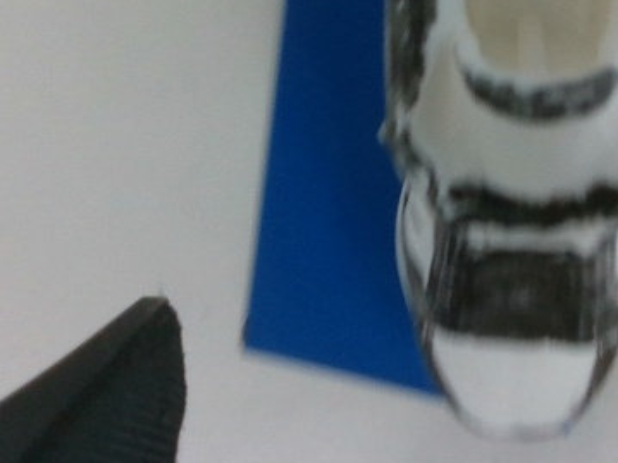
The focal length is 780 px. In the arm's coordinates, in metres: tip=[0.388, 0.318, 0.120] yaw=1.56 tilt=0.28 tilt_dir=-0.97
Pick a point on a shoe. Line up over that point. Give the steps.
Shoe: pixel (536, 136)
Spot straight below the gripper: (459, 193)
Error right in the picture ≈ 0.014 m
Error up in the picture ≈ 0.014 m
Picture right, in the arm's axes = (cos(yaw), sin(yaw)) = (cos(1.56), sin(1.56)) = (0.011, 1.000)
Picture up, in the arm's axes = (-sin(yaw), cos(yaw)) = (-1.000, 0.011)
Move = error right * picture right + error up * picture up = 0.014 * (0.011, 1.000) + 0.014 * (-1.000, 0.011) = (-0.014, 0.014) m
New position = tip + move = (0.388, 0.318) + (-0.014, 0.014) = (0.374, 0.332) m
Length of the move = sqrt((-0.014)^2 + 0.014^2) = 0.01980 m
Lined up before moving (within 0.02 m)? 0.01980 < 0.02, so yes
